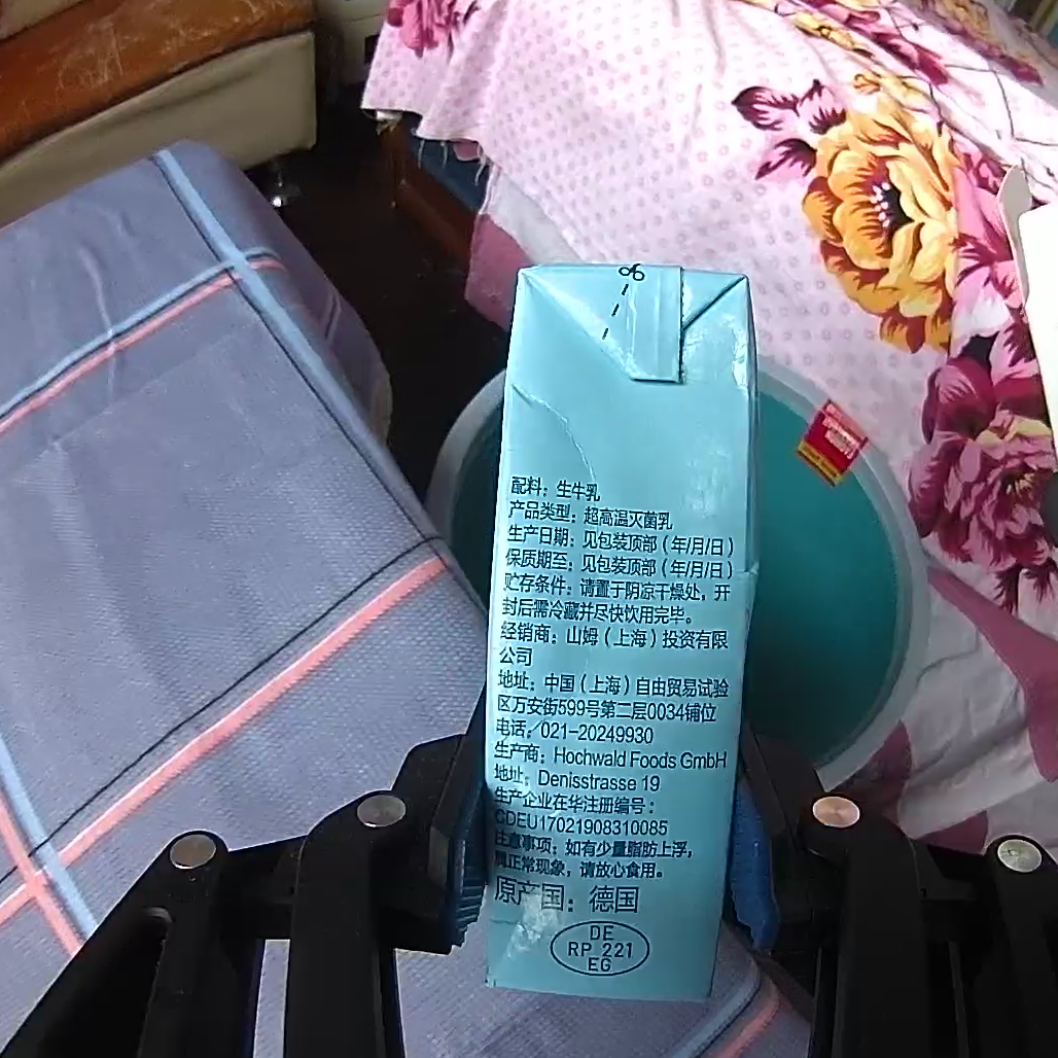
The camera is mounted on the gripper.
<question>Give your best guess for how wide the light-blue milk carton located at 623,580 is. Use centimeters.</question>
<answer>Around 3.7 cm.</answer>
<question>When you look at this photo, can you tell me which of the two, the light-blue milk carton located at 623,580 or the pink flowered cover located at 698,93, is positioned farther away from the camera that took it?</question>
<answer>The pink flowered cover.</answer>
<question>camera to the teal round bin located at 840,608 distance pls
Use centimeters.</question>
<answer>Around 34.2 cm.</answer>
